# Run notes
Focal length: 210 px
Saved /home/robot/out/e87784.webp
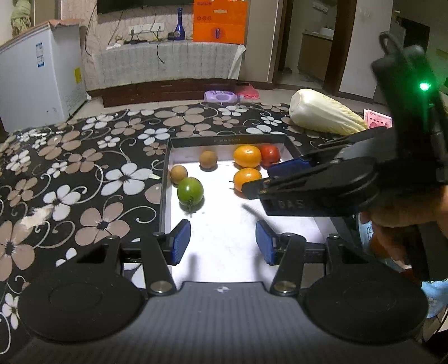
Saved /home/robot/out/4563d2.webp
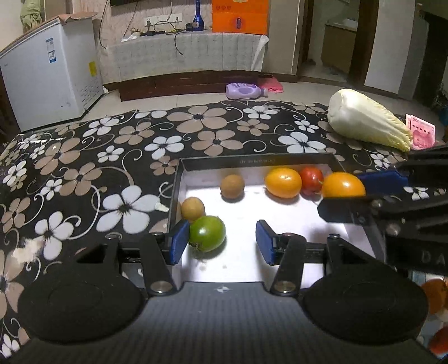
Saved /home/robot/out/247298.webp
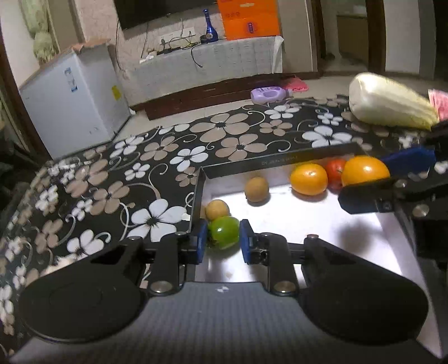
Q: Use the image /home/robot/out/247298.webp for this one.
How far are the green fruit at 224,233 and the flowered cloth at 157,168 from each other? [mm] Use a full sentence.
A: Taking depth into account, the green fruit at 224,233 and the flowered cloth at 157,168 are 187 mm apart.
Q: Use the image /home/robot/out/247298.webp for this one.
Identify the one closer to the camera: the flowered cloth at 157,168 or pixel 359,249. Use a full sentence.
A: Of the flowered cloth at 157,168 and pixel 359,249, the camera is closer to pixel 359,249.
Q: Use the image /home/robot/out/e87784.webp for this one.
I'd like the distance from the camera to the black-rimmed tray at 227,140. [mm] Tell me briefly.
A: The black-rimmed tray at 227,140 sits 293 mm from the camera.
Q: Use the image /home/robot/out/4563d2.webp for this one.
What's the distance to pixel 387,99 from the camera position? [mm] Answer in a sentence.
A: The distance between the camera and pixel 387,99 comes out to 2067 mm.
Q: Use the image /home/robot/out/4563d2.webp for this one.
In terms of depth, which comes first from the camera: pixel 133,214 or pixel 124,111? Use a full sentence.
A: From the camera's viewpoint, the closer of pixel 133,214 and pixel 124,111 is pixel 133,214.
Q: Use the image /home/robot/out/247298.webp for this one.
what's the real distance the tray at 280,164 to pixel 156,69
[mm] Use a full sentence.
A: A straight line from the tray at 280,164 to pixel 156,69 would be 1550 mm long.
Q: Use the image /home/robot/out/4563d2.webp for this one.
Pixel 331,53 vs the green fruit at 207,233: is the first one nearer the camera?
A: no
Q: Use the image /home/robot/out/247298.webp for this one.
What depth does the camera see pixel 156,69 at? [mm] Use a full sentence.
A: From where the picture was taken, pixel 156,69 is about 1399 mm away.
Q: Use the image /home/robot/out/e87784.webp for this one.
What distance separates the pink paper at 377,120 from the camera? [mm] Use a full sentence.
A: The range from the camera to the pink paper at 377,120 is 421 mm.
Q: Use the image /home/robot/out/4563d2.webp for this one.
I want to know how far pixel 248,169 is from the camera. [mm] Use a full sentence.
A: From where the picture was taken, pixel 248,169 is about 224 mm away.
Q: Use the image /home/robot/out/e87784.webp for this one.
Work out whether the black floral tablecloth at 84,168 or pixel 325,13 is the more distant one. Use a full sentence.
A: Comparing how far the black floral tablecloth at 84,168 and pixel 325,13 are from the camera, the farther is pixel 325,13.
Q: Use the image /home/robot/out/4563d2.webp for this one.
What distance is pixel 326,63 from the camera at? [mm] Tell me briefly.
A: Along the camera's viewing axis, pixel 326,63 is 2777 mm out.
